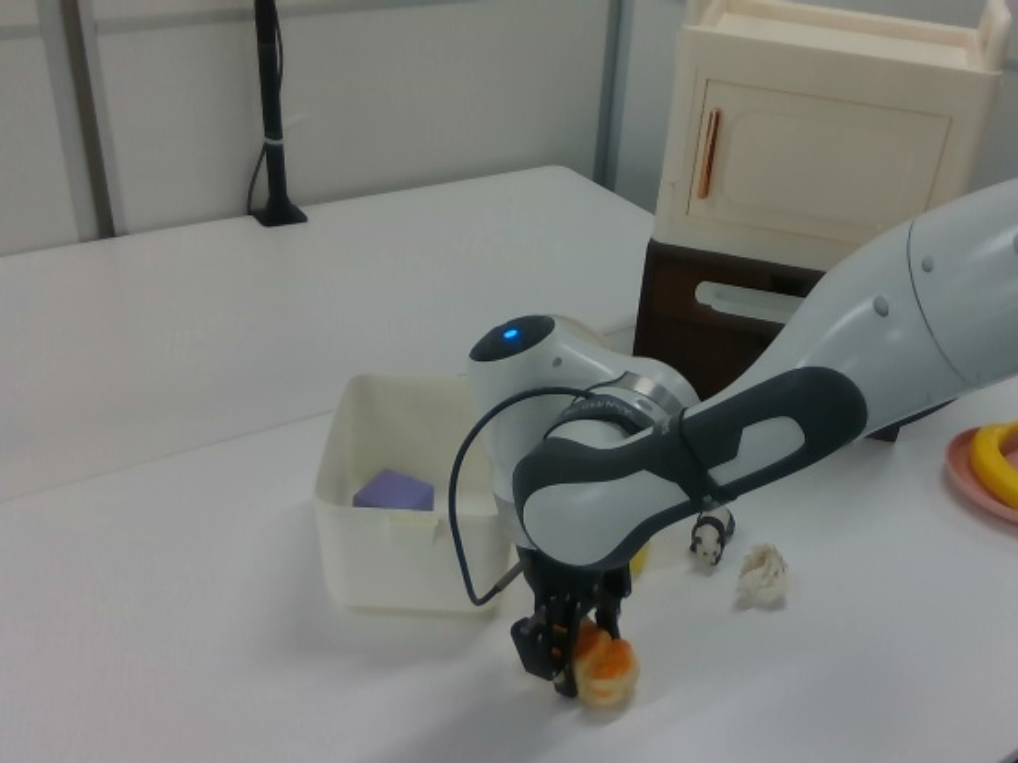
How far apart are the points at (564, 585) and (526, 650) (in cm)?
7.0
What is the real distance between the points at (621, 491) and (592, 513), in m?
0.026
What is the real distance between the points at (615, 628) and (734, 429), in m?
0.408
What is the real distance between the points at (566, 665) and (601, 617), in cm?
7.9
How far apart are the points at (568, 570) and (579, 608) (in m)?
0.056
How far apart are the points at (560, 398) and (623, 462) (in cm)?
13.0
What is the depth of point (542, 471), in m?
0.733
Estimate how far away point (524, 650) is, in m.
0.938
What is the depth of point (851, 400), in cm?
64.2
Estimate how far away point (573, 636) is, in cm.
95.7
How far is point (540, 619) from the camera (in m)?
0.934
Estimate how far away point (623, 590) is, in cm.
101.8
